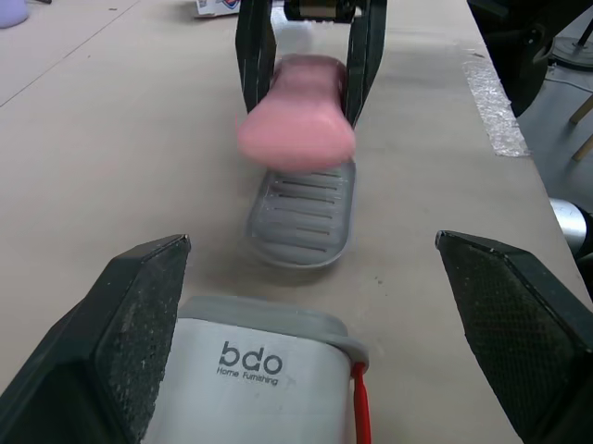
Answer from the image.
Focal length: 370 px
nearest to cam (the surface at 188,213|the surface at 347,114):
the surface at 347,114
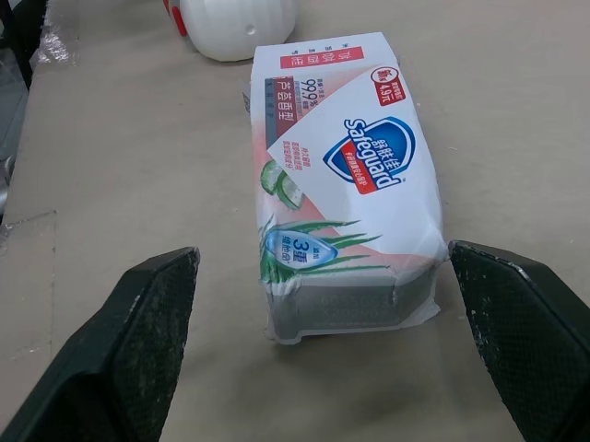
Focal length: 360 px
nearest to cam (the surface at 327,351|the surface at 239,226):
the surface at 327,351
